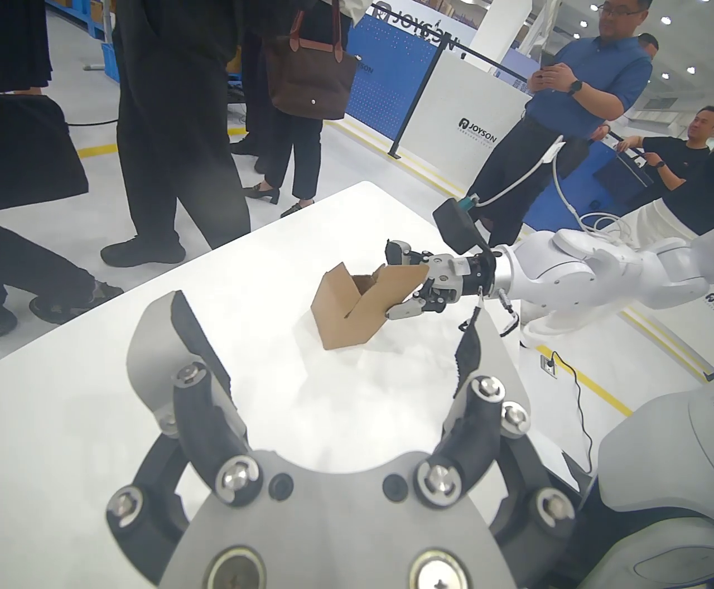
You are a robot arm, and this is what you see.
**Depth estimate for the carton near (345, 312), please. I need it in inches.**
13.9 inches

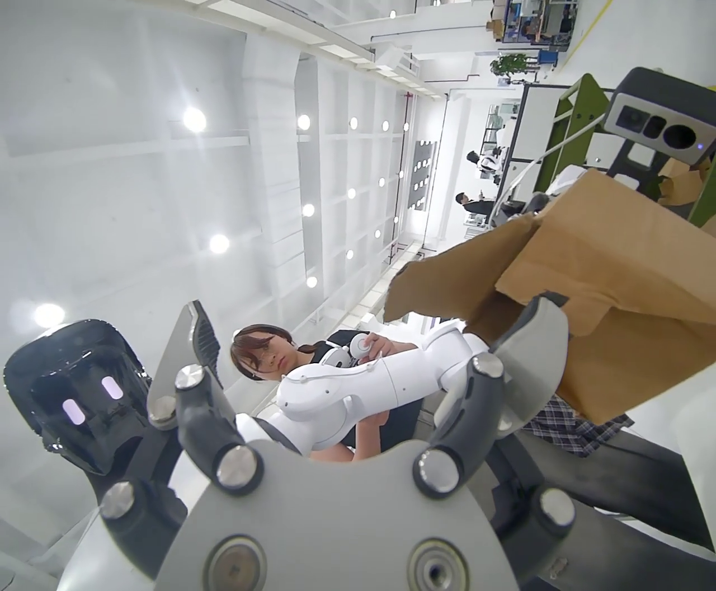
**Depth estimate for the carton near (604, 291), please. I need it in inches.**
3.6 inches

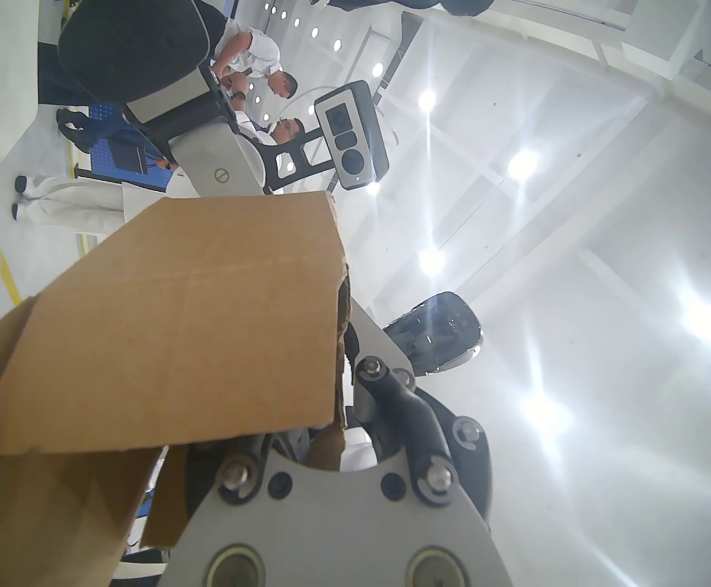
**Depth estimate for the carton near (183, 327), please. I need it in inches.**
2.7 inches

